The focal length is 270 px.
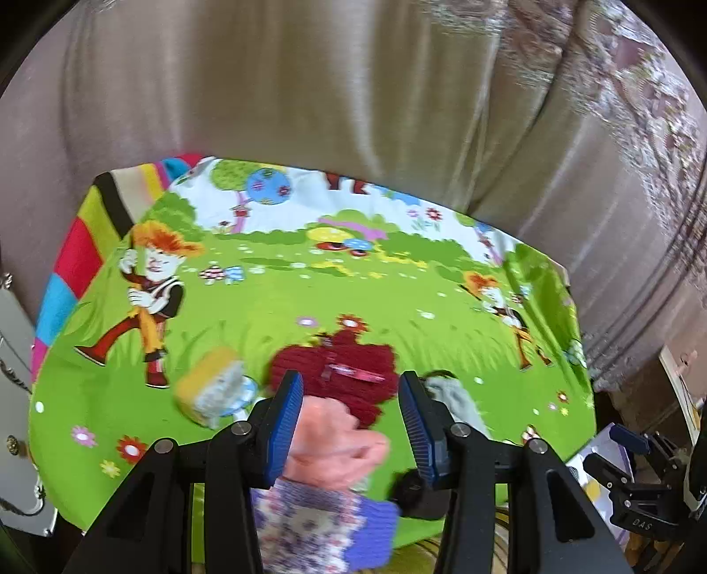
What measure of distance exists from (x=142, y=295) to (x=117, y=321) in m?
0.05

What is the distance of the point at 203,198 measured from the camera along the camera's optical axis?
448mm

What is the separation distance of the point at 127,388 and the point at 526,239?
2.955 feet

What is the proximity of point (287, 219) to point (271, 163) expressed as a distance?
14.0 cm

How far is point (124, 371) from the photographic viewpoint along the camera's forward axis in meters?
0.20

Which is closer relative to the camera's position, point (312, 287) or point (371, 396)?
point (371, 396)

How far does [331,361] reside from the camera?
0.24 meters

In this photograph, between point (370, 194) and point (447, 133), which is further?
point (370, 194)

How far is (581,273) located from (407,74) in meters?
0.81

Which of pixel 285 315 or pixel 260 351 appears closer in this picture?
pixel 260 351

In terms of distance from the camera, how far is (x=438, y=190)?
0.60 metres

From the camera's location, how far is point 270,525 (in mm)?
124

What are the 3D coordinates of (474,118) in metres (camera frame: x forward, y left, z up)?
(0.417, -0.259, 0.382)

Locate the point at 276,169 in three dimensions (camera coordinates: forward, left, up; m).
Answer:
(0.507, 0.150, 0.282)

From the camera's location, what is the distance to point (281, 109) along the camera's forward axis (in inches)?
15.43

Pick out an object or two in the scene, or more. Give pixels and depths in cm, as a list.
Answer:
- maroon knit (340, 379): 23.5 cm
- pink cloth (335, 446): 17.9 cm

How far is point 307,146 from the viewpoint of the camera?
47.3 centimetres

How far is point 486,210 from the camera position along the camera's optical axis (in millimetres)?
640
